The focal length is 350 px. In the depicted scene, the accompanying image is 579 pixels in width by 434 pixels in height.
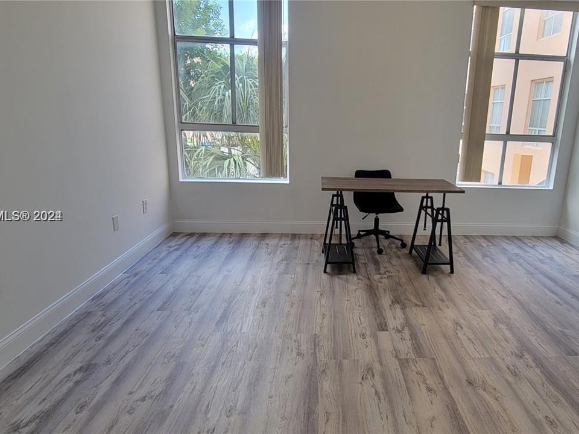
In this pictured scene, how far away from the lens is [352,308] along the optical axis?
248 centimetres

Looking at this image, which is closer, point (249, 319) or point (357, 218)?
point (249, 319)

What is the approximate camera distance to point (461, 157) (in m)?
3.80

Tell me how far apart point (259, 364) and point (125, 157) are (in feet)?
7.25

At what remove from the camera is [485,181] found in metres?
3.90

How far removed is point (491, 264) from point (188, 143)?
3.44 metres

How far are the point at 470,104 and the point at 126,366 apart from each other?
382 cm

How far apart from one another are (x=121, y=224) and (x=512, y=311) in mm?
3154

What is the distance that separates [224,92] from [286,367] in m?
3.06

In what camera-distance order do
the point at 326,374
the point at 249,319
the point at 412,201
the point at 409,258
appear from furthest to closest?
the point at 412,201
the point at 409,258
the point at 249,319
the point at 326,374

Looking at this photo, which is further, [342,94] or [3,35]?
[342,94]

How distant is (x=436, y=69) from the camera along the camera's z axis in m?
3.59

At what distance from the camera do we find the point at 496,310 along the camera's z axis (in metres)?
2.33

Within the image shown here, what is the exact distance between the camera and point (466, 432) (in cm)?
139

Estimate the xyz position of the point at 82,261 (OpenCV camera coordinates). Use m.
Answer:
(-1.37, 0.31, 2.73)

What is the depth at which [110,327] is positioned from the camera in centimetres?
241

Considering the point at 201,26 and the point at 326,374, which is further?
the point at 201,26

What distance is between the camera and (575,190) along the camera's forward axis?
11.5 feet

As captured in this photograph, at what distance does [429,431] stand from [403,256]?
7.11ft

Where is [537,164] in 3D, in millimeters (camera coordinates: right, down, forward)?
(2929, -627, 3747)

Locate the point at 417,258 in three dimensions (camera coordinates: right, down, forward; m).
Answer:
(1.29, 0.41, 3.37)

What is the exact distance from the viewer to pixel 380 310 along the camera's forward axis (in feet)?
7.99

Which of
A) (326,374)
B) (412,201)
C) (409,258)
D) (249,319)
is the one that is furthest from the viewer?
(412,201)
